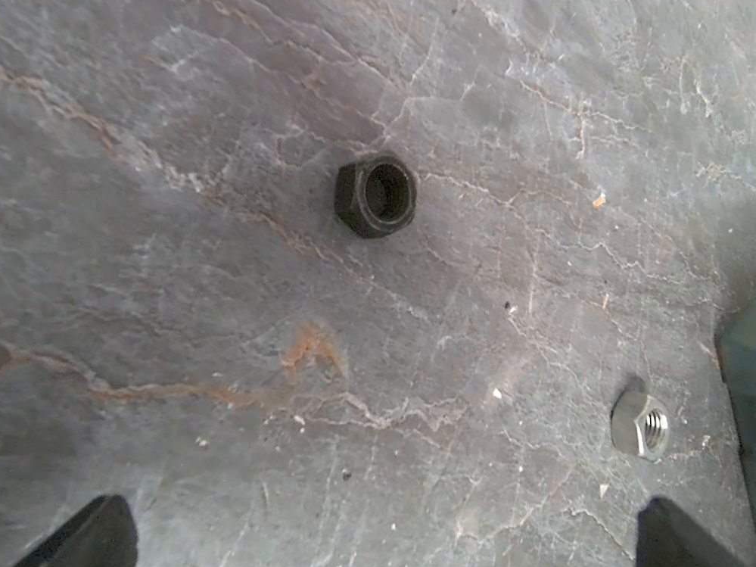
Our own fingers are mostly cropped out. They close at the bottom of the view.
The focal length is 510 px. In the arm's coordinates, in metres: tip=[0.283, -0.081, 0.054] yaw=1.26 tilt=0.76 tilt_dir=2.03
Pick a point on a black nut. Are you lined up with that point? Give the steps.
Black nut: at (374, 197)
Going straight down, the gripper lands at: (272, 454)
Offset right in the picture ≈ 0.028 m
Offset up in the picture ≈ 0.064 m
Picture right, in the arm's axes = (cos(yaw), sin(yaw)) = (cos(1.26), sin(1.26)) = (0.306, 0.952)
Picture up, in the arm's axes = (-sin(yaw), cos(yaw)) = (-0.952, 0.306)
Move = offset right × picture right + offset up × picture up = 0.028 × (0.306, 0.952) + 0.064 × (-0.952, 0.306) = (-0.052, 0.046) m
Goal = tip + move = (0.283, -0.081) + (-0.052, 0.046) = (0.231, -0.035) m
Length of the move = √((-0.052)² + 0.046²) = 0.069 m
Lined up (within 0.02 m)? 0.069 ≥ 0.02, so no
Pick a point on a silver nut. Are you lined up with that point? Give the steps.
Silver nut: at (643, 423)
Going straight down, the gripper lands at: (272, 454)
Offset right in the picture ≈ 0.155 m
Offset up in the picture ≈ -0.016 m (as if seen from straight overhead; perspective puts the point's pixel above the landing spot)
Picture right, in the arm's axes = (cos(yaw), sin(yaw)) = (cos(1.26), sin(1.26)) = (0.306, 0.952)
Picture up, in the arm's axes = (-sin(yaw), cos(yaw)) = (-0.952, 0.306)
Move = offset right × picture right + offset up × picture up = 0.155 × (0.306, 0.952) + (-0.016) × (-0.952, 0.306) = (0.063, 0.143) m
Goal = tip + move = (0.283, -0.081) + (0.063, 0.143) = (0.346, 0.062) m
Length of the move = √(0.063² + 0.143²) = 0.156 m
Lined up (within 0.02 m)? 0.156 ≥ 0.02, so no
